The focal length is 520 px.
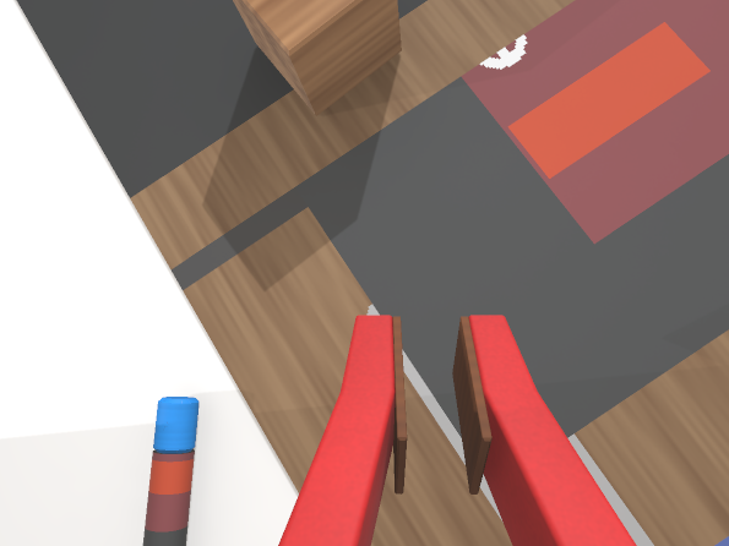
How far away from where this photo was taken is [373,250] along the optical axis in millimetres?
147

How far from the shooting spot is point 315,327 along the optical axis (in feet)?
0.48

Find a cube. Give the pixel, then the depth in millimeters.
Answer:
(320, 28), 125 millimeters

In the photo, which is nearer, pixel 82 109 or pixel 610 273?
pixel 610 273

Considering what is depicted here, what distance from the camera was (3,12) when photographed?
17.8 centimetres

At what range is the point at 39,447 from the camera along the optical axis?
0.491 ft

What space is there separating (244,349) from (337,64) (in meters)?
0.08

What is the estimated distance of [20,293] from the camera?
0.16 meters

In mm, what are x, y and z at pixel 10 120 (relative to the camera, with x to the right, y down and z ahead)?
(-115, -50, 170)

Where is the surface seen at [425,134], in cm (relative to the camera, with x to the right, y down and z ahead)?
(1.8, -4.0, 15.1)

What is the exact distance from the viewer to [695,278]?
135mm

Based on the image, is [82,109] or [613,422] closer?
[613,422]

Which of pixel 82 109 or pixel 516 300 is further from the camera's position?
pixel 82 109

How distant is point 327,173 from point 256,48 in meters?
0.05

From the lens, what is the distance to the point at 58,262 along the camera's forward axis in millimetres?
159

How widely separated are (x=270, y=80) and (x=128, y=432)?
112mm

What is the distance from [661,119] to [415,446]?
11.2cm

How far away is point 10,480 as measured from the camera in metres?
0.15
